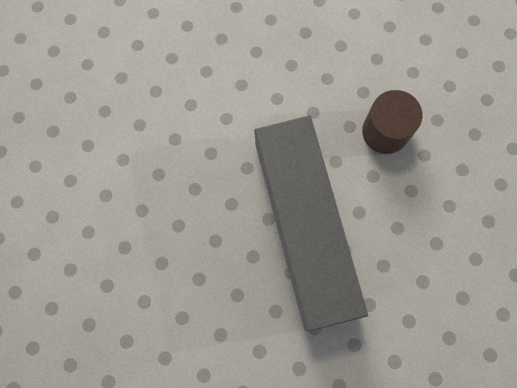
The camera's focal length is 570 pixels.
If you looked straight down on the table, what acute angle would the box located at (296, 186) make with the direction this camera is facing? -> About 9°
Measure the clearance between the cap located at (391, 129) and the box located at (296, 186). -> About 3.4 cm
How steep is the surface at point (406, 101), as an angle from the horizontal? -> About 0°
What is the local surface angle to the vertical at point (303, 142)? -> About 90°
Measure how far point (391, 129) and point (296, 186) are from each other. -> About 6.5 cm
